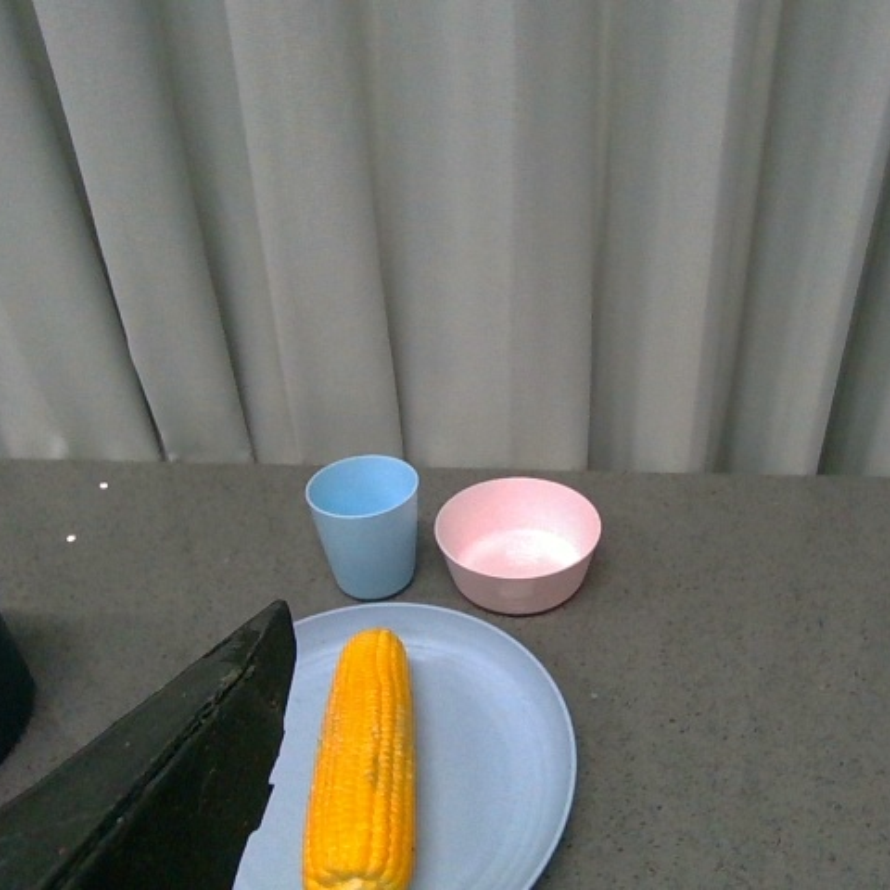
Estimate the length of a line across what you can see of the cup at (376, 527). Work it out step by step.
Actual size ≈ 6.6 cm
Opposite edges: (317, 527), (416, 527)
Size in pixels = 416 − 317 = 99 px
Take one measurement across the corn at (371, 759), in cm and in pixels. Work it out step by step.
Actual size ≈ 4.7 cm
Opposite edges: (317, 759), (414, 759)
Size in pixels = 414 − 317 = 97 px
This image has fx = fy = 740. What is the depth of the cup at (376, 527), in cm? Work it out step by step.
Depth = focal length × actual size / size in pixels = 740 × 6.6 / 99 = 49.3 cm
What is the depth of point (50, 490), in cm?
65.5
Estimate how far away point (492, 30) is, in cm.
48.9
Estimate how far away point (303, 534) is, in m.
0.595
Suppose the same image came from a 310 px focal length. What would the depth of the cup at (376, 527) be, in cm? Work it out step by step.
Depth = focal length × actual size / size in pixels = 310 × 6.6 / 99 = 20.7 cm
